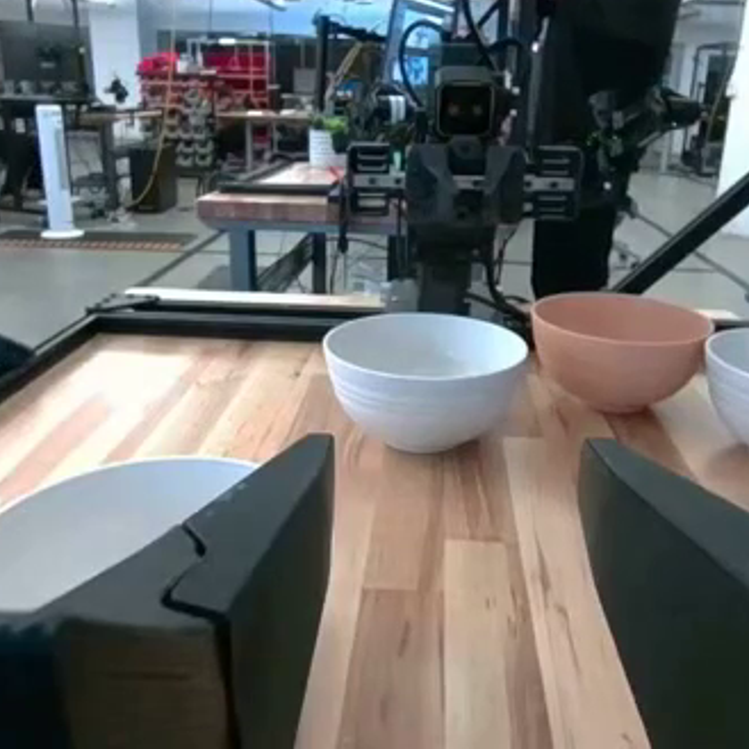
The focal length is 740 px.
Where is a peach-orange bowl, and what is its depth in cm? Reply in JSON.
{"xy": [597, 347], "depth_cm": 56.7}
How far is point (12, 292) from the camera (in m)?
3.919
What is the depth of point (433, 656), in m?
0.342
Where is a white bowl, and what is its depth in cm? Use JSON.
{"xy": [451, 392], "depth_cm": 47.7}
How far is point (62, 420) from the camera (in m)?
0.571
